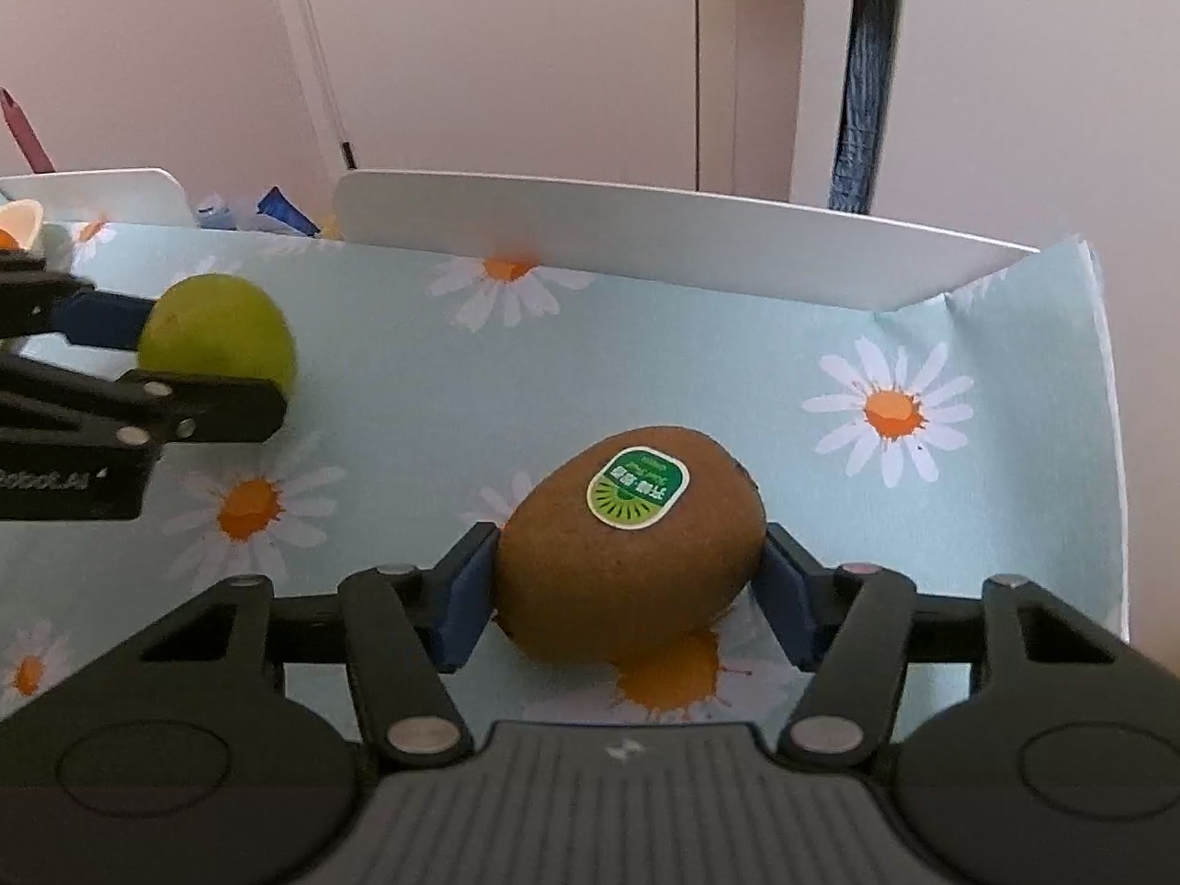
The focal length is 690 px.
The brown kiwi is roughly 5.6 centimetres across.
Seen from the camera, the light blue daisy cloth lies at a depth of 18.7 centimetres.
